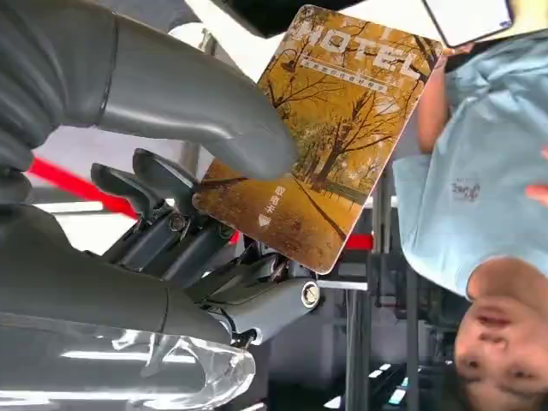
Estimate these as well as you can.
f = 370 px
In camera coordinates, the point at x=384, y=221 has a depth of 138 centimeters.
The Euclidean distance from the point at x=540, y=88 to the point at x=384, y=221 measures 89 centimeters.
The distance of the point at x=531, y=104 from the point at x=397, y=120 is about 53 centimeters.
